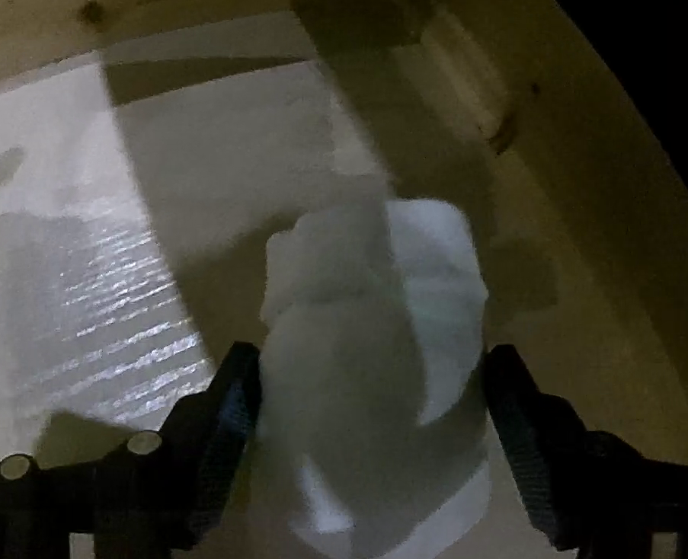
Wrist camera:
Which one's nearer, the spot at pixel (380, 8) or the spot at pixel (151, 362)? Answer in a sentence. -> Checking the spot at pixel (380, 8) against the spot at pixel (151, 362), the one with less depth is the spot at pixel (151, 362).
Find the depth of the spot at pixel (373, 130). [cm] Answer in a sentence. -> The depth at the spot at pixel (373, 130) is 15.1 cm.
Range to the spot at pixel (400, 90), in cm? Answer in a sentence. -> The estimated depth of the spot at pixel (400, 90) from the camera is 16.0 cm.
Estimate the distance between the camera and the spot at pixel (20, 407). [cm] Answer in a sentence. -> In this image, the depth of the spot at pixel (20, 407) is roughly 9.1 cm.
